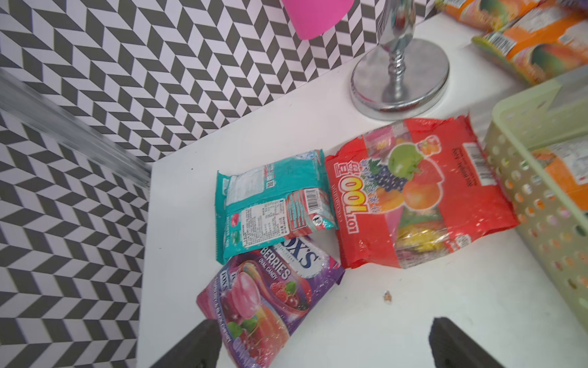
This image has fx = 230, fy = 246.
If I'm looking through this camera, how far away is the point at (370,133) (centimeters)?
Close to 26.5 cm.
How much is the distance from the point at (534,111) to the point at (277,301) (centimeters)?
It comes to 30.5 cm.
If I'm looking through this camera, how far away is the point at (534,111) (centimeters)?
The depth is 19.4 cm.
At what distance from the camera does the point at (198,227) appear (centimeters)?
Close to 37.4 cm.
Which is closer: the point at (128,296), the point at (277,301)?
It's the point at (277,301).
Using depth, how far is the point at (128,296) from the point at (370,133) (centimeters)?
Best guess: 43.9 cm.
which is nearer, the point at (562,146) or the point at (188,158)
The point at (562,146) is in front.
